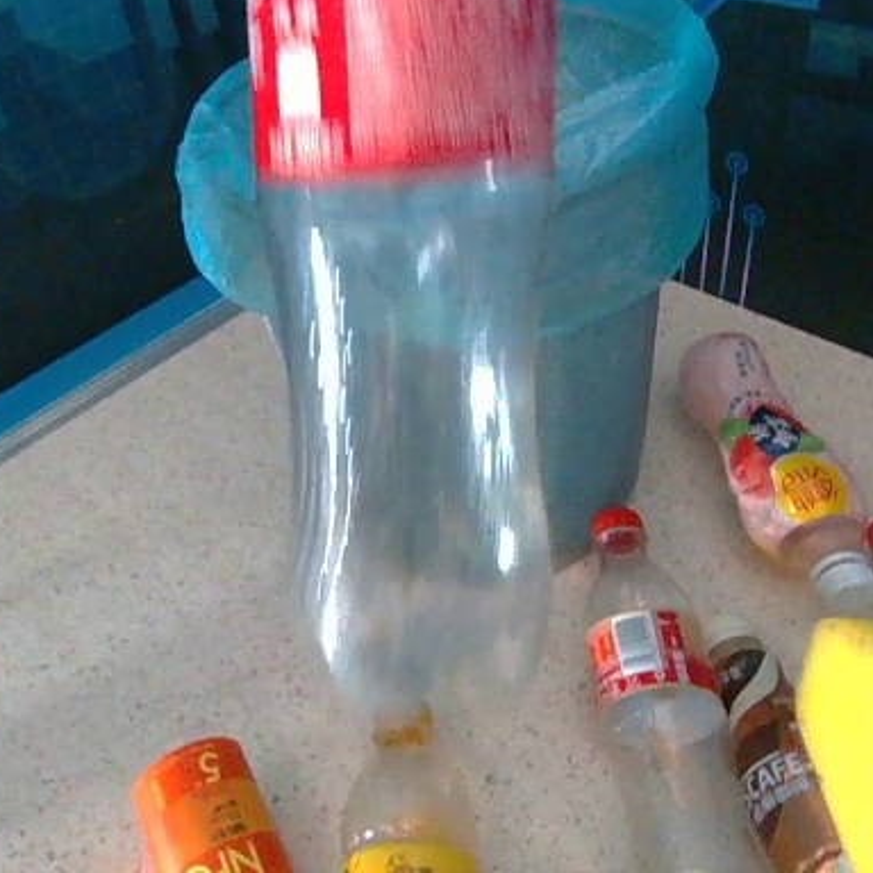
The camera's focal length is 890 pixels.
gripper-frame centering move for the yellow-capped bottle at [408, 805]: right by 1.5 cm, down by 30.2 cm
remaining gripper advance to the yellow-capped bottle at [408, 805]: 20.2 cm
